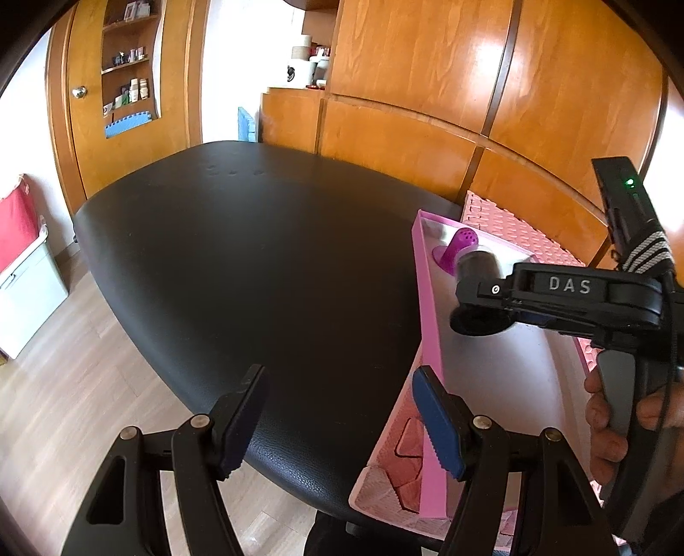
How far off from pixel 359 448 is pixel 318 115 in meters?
0.700

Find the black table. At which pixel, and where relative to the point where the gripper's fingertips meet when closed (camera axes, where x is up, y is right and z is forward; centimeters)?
[240, 257], offset (8.3, -11.8, 16.2)

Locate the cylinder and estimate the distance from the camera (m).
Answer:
(475, 263), 0.201 m

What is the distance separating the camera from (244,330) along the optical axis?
22.5cm

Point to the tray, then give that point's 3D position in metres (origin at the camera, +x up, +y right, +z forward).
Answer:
(430, 308), at (-0.008, 0.067, 0.189)

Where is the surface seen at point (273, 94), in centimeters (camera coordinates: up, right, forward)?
(62.7, -20.6, 61.0)

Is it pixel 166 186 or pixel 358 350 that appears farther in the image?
pixel 166 186

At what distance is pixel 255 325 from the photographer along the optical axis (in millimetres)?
229

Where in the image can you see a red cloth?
[16, 229]

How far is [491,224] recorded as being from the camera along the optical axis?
15.72 inches

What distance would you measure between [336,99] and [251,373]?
665 mm

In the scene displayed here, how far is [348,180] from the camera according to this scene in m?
0.498

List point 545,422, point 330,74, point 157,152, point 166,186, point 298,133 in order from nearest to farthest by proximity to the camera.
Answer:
point 545,422, point 166,186, point 330,74, point 298,133, point 157,152

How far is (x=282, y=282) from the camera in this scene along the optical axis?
270 millimetres

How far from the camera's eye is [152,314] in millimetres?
227

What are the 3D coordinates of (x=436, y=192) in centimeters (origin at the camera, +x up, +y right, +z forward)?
(24.6, 22.3, 54.8)

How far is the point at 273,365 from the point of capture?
8.03 inches

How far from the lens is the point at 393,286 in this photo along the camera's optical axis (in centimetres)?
28.3

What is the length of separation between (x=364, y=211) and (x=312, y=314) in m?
0.230

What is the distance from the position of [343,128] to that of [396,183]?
0.206m

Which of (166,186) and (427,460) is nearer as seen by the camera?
(427,460)
